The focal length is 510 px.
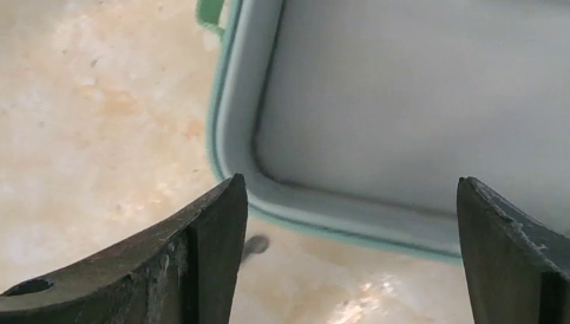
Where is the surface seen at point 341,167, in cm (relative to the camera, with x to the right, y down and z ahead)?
(3.3, 0.3, 29.5)

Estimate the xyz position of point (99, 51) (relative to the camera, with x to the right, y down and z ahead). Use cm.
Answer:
(-10.8, -6.6, 31.6)

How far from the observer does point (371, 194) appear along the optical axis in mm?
294

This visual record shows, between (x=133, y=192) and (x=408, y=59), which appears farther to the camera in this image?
(x=133, y=192)

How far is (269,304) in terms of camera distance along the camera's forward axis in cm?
30.8

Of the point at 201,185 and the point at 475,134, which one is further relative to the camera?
the point at 201,185

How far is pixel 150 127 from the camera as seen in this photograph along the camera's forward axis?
314 mm

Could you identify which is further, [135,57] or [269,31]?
[135,57]

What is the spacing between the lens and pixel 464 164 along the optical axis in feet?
0.95

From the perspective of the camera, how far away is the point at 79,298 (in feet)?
0.23

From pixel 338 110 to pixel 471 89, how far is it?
80mm

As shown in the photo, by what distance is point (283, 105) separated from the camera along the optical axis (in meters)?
0.30

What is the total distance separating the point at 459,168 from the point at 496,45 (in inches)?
3.04

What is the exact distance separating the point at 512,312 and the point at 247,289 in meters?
0.23

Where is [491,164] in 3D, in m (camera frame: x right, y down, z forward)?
(0.122, 0.002, 0.288)

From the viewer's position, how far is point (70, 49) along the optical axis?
1.042 feet

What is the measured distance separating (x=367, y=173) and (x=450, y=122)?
5.7 cm

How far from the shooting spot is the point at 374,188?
11.55 inches

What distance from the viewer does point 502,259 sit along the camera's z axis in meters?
0.10

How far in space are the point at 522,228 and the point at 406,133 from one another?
0.20 metres

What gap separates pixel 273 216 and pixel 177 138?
0.11 m
